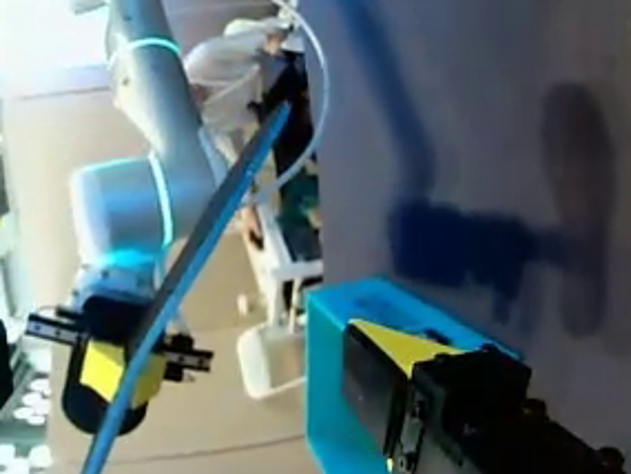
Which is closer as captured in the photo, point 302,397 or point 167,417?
point 167,417

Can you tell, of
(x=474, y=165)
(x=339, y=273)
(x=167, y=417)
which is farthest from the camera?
(x=167, y=417)

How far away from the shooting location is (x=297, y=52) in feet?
5.047

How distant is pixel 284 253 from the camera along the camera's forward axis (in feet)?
5.918

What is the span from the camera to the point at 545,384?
44.4cm

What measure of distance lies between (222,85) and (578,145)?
5.294 feet

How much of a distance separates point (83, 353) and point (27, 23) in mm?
1847

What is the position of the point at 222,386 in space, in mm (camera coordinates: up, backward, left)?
(-881, -2610, 492)

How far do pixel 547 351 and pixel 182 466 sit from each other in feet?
7.389

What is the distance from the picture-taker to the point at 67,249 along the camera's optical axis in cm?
227.9

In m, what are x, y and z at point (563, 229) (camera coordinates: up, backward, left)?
(-0.004, -0.412, -0.244)

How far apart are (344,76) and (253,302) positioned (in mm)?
1386

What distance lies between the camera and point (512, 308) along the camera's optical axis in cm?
49.7

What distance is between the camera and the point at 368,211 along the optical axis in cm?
83.1

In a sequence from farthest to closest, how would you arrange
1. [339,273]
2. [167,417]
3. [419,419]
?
[167,417]
[339,273]
[419,419]

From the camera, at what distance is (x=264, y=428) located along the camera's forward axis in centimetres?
249.8

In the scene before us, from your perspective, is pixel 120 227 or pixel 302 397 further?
pixel 302 397

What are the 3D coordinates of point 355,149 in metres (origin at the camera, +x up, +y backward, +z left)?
(0.156, -0.849, -0.075)

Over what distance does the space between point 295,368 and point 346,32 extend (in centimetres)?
218.3

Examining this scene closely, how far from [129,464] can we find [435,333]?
218.0 cm

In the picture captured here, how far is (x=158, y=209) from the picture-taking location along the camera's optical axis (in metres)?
0.454

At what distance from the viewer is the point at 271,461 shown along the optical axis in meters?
2.339

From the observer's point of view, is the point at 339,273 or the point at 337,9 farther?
the point at 339,273
